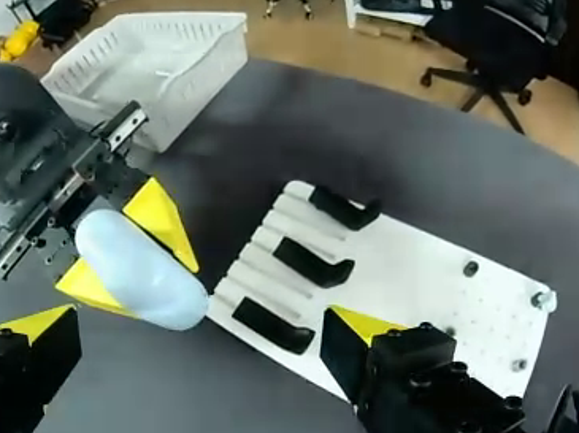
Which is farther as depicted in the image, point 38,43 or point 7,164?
point 38,43

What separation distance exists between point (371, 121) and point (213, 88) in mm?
223

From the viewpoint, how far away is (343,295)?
276 millimetres

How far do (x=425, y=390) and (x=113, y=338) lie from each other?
30.5 centimetres

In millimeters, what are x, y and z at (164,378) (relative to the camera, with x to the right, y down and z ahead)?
(-103, 146, 258)

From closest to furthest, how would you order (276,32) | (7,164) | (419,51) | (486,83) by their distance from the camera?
(7,164)
(486,83)
(419,51)
(276,32)

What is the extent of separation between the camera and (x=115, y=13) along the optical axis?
270.5 centimetres

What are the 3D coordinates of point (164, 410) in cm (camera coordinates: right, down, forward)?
(-9.8, 17.1, 24.2)

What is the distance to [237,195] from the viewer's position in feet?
1.157

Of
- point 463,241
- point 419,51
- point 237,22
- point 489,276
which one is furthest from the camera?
point 419,51

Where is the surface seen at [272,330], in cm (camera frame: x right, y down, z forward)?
(-1.0, 8.7, 24.6)

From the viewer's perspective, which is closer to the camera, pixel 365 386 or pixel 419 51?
pixel 365 386

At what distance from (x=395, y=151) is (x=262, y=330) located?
23.3 cm

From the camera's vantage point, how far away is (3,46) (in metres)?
1.791

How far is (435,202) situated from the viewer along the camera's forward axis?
12.40 inches

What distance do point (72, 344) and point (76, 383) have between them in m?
0.257

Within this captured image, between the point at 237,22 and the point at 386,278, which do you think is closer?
the point at 386,278

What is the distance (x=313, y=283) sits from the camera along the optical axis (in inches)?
11.19

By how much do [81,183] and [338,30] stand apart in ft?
6.618

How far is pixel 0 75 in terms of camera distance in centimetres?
11.6

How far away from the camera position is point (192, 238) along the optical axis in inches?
13.07

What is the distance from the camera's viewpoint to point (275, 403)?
0.788ft
